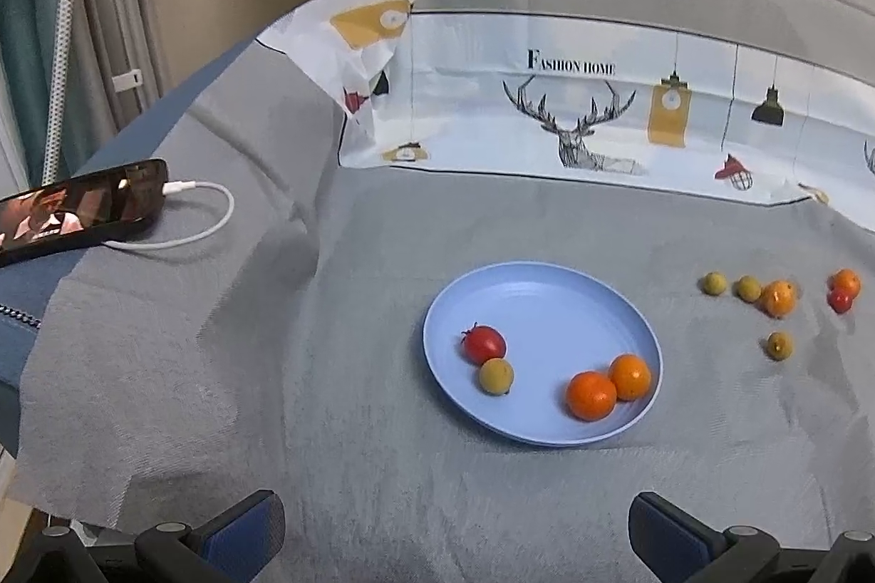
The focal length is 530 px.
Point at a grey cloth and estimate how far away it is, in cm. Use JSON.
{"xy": [199, 375], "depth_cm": 25.2}
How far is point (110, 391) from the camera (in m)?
0.22
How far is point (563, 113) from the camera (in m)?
0.69
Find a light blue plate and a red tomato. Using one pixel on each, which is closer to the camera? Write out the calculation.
Light blue plate: at (564, 324), depth: about 45.2 cm
Red tomato: at (484, 343), depth: about 40.8 cm
Comparison: 40.8 < 45.2
Closer to the camera: red tomato
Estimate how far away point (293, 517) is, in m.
0.33
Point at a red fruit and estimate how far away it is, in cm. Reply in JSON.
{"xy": [841, 301], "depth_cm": 49.9}
